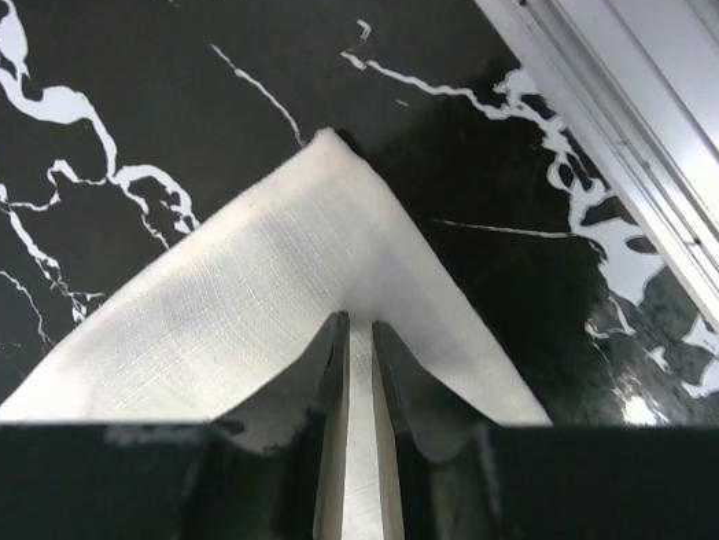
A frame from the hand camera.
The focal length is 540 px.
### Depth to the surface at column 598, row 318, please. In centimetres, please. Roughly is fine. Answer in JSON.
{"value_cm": 13}

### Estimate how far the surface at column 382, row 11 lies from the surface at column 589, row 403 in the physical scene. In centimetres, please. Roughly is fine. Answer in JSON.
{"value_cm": 11}

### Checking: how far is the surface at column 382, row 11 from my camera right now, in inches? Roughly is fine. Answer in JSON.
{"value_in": 5}

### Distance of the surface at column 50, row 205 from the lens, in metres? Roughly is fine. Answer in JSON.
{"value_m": 0.18}

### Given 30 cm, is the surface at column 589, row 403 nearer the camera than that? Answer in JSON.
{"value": true}

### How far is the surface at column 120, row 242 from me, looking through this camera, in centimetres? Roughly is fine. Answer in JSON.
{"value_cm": 17}

